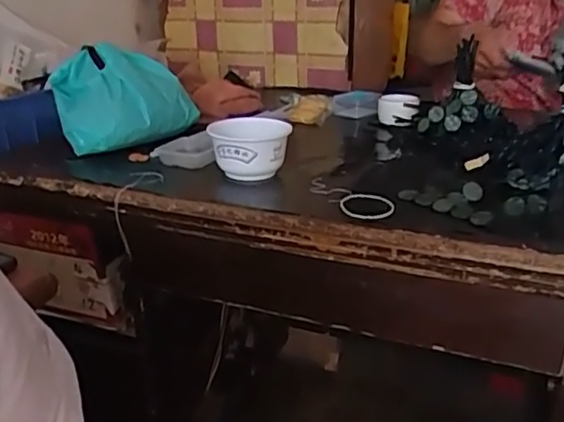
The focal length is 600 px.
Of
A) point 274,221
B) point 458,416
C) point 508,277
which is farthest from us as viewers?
point 458,416

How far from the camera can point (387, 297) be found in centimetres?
71.2

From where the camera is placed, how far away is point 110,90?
0.887m

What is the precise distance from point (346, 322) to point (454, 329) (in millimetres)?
130

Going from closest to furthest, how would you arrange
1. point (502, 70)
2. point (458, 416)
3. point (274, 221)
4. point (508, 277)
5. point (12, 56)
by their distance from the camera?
point (508, 277), point (274, 221), point (12, 56), point (502, 70), point (458, 416)

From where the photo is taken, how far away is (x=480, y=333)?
0.689m

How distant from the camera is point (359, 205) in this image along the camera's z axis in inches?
28.74

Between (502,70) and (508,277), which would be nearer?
(508,277)

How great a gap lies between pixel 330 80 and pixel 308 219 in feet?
2.164

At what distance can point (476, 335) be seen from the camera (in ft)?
2.273

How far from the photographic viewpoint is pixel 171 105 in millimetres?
940

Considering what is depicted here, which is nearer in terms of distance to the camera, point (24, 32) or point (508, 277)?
point (508, 277)

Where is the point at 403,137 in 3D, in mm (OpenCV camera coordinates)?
(206, -125, 1021)

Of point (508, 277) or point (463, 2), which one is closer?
point (508, 277)

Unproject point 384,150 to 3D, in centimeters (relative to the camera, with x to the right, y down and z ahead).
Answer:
(18.1, -10.6, 105.6)

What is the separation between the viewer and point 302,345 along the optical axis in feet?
4.905

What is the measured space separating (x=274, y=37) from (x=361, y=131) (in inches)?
13.09

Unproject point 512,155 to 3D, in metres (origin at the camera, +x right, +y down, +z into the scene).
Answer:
(0.311, -0.075, 0.809)

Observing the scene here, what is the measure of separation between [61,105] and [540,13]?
125.8cm

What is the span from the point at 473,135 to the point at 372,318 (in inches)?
14.18

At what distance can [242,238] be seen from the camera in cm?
70.2

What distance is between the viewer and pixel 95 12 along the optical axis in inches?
55.71

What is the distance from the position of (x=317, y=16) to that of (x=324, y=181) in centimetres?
53.1
